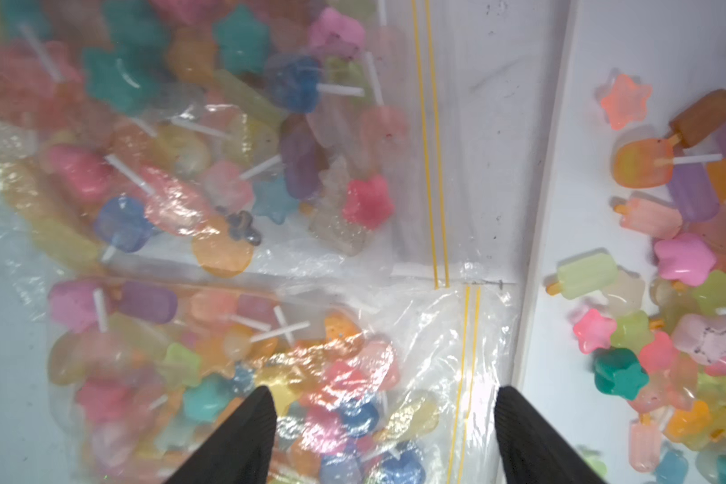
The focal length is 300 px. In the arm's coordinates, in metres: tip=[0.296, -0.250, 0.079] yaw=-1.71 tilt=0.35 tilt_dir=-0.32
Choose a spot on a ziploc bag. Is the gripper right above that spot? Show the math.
Ziploc bag: at (201, 111)
Going straight down, the gripper lands at: (383, 323)
Error right in the image ~ -0.074 m
Error up in the image ~ 0.093 m
Image right, in the arm's axes = (cos(yaw), sin(yaw)) = (cos(-1.71), sin(-1.71)) = (-0.139, -0.990)
Image up, in the arm's axes = (-sin(yaw), cos(yaw)) = (0.990, -0.139)
Move = error right * image right + error up * image up = -0.074 * (-0.139, -0.990) + 0.093 * (0.990, -0.139) = (0.102, 0.060) m
Target = tip + move = (0.296, -0.250) + (0.102, 0.060) = (0.398, -0.190) m
Length of the move = sqrt(0.102**2 + 0.060**2) = 0.118 m
Lined up (within 0.02 m)? 0.118 >= 0.02, so no
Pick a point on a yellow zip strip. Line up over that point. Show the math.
Yellow zip strip: at (421, 116)
Going straight down, the gripper lands at: (383, 323)
Error right in the image ~ 0.017 m
Error up in the image ~ 0.093 m
Image right, in the arm's axes = (cos(yaw), sin(yaw)) = (cos(-1.71), sin(-1.71)) = (-0.139, -0.990)
Image up, in the arm's axes = (-sin(yaw), cos(yaw)) = (0.990, -0.139)
Move = error right * image right + error up * image up = 0.017 * (-0.139, -0.990) + 0.093 * (0.990, -0.139) = (0.090, -0.030) m
Target = tip + move = (0.296, -0.250) + (0.090, -0.030) = (0.386, -0.280) m
Length of the move = sqrt(0.090**2 + (-0.030)**2) = 0.095 m
Lined up before the move (within 0.02 m)? 0.095 >= 0.02, so no
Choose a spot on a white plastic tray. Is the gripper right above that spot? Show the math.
White plastic tray: at (698, 31)
Going straight down, the gripper lands at: (383, 323)
Error right in the image ~ 0.141 m
Error up in the image ~ 0.129 m
Image right, in the arm's axes = (cos(yaw), sin(yaw)) = (cos(-1.71), sin(-1.71)) = (-0.139, -0.990)
Image up, in the arm's axes = (-sin(yaw), cos(yaw)) = (0.990, -0.139)
Move = error right * image right + error up * image up = 0.141 * (-0.139, -0.990) + 0.129 * (0.990, -0.139) = (0.108, -0.158) m
Target = tip + move = (0.296, -0.250) + (0.108, -0.158) = (0.404, -0.408) m
Length of the move = sqrt(0.108**2 + (-0.158)**2) = 0.191 m
Lined up (within 0.02 m)? 0.191 >= 0.02, so no
